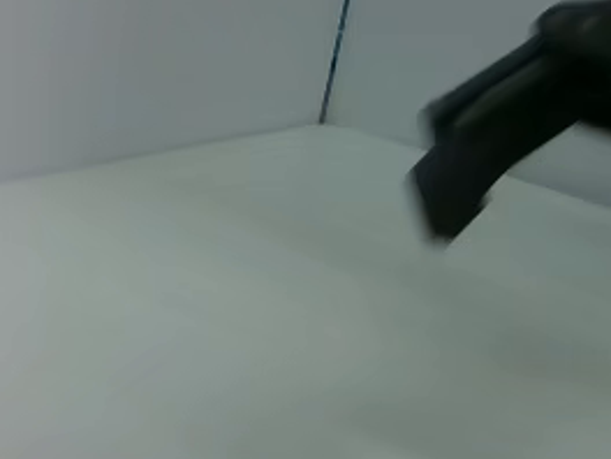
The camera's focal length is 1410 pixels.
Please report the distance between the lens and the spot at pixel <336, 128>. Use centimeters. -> 87.1 cm
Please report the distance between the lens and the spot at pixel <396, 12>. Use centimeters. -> 84.2 cm
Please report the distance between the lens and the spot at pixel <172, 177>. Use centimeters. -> 70.8 cm
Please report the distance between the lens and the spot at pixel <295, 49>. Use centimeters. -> 81.8 cm
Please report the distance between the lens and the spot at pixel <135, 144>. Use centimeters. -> 71.7 cm
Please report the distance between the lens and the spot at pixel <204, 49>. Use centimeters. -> 74.0 cm
